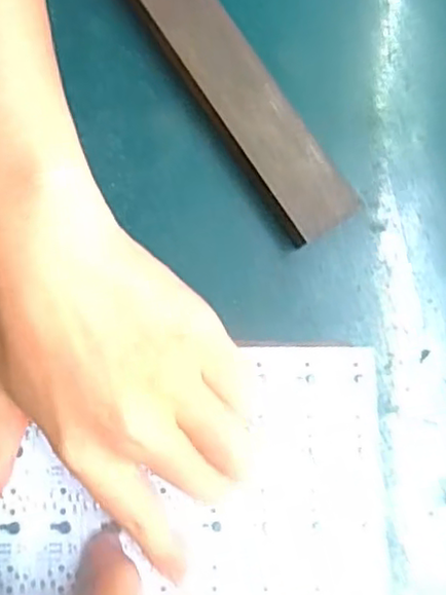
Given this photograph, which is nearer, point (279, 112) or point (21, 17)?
point (21, 17)

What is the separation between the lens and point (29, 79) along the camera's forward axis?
0.740ft

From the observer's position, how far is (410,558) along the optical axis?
32.1cm

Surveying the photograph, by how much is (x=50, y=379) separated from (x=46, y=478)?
3.11 inches

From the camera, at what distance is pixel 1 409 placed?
0.27 metres

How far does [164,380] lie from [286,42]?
0.656ft

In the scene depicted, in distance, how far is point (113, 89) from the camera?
33.2 cm

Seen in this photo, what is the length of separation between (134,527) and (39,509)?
0.162 feet

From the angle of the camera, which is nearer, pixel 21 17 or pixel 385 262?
pixel 21 17

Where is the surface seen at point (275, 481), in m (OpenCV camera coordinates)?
(0.021, 0.077, 0.307)

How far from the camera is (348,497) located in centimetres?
31.1

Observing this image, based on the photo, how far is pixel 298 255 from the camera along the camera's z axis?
1.079 ft

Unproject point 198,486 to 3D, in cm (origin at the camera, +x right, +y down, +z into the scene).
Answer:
(-0.9, 6.6, 25.1)

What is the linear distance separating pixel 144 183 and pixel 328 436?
141 millimetres

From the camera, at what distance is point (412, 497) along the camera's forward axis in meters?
0.32

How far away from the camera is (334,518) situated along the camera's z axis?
30.9 centimetres

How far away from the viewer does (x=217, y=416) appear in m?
0.24

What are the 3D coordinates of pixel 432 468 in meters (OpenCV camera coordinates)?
(0.091, 0.074, 0.326)

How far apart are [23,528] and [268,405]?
0.12 meters
